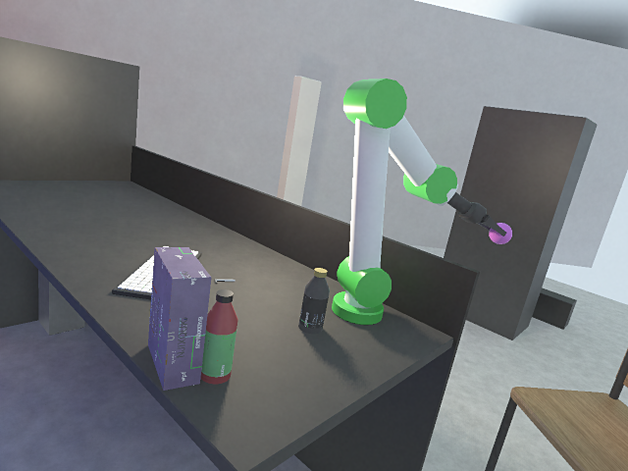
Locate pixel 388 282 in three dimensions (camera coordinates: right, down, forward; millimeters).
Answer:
(193, 121, 1087)

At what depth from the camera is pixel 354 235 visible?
3.483 feet

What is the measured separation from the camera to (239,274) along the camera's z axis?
128.3 cm

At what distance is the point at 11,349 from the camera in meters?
1.90

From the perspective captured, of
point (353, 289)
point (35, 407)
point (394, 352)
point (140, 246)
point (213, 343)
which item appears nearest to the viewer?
point (213, 343)

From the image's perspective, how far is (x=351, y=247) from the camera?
3.553 feet

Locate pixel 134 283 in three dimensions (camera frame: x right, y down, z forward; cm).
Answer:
(-45.9, 12.2, 106.9)

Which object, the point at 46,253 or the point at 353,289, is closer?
the point at 353,289

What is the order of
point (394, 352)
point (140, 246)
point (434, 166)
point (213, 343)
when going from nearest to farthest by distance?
1. point (213, 343)
2. point (394, 352)
3. point (434, 166)
4. point (140, 246)

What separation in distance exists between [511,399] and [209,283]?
3.988 ft

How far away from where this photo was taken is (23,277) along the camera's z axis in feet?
6.69

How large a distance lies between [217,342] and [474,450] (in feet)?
4.98

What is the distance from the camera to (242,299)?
1.12 meters

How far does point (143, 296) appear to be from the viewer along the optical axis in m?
1.03

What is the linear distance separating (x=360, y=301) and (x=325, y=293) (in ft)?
0.45

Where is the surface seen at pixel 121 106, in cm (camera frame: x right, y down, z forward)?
(-98.5, -65.9, 213.2)

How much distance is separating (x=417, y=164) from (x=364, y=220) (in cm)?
22.5

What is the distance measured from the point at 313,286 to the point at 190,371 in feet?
1.14

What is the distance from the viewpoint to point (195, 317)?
0.71 meters

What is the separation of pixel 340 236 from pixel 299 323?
1.309ft

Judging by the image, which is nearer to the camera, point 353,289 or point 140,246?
point 353,289

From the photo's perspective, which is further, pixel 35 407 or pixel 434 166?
pixel 35 407

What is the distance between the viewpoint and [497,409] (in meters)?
2.08
